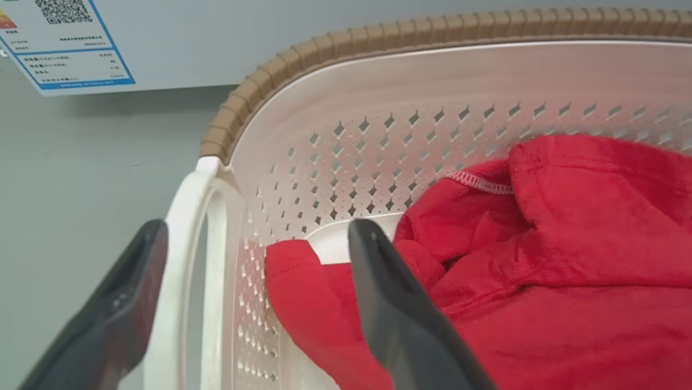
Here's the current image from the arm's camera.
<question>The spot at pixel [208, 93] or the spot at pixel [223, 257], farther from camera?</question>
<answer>spot at pixel [208, 93]</answer>
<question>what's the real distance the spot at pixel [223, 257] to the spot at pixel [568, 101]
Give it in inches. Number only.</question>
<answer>7</answer>
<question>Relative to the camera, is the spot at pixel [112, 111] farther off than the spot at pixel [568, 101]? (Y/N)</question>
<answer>Y</answer>
